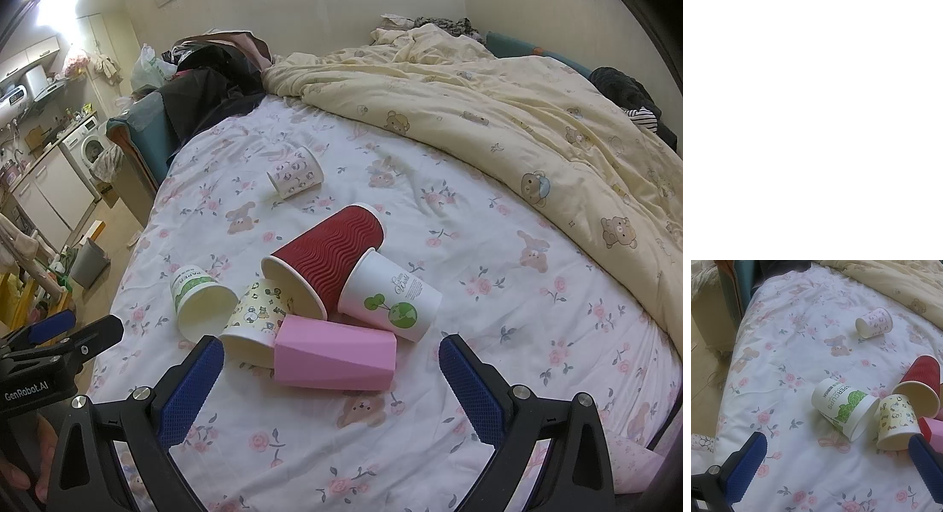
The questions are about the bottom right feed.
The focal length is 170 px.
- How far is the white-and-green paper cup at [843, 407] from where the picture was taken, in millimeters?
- Roughly 209 millimeters
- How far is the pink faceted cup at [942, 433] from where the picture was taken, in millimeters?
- Roughly 184 millimeters
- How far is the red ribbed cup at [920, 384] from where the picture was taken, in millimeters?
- Roughly 209 millimeters
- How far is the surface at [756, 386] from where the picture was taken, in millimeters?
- Roughly 274 millimeters
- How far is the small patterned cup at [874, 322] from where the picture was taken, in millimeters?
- Roughly 342 millimeters
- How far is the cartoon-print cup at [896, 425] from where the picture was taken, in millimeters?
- Roughly 197 millimeters
